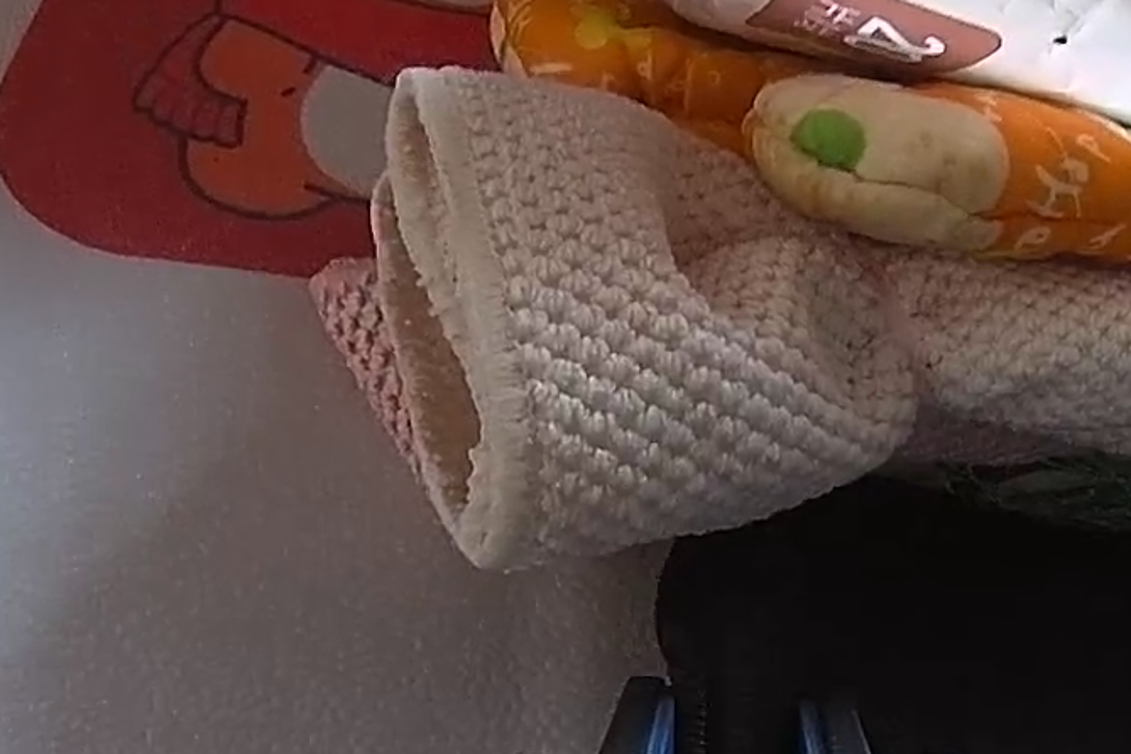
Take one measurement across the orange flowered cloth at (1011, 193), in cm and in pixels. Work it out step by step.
Real span: about 2.3 cm
Edge pixels: (991, 255), (1044, 100)
Apparent span = sqrt((1044 - 991)^2 + (255 - 100)^2) = 164 px
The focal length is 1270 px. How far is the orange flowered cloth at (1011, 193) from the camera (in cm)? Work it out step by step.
Distance from the camera = focal length * real span / apparent span = 1270 * 2.3 / 164 = 17.8 cm
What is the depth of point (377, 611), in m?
0.19
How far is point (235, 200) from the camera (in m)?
0.22
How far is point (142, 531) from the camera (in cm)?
18.1
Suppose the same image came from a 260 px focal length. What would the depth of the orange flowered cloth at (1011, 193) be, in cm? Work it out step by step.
Distance from the camera = focal length * real span / apparent span = 260 * 2.3 / 164 = 3.6 cm
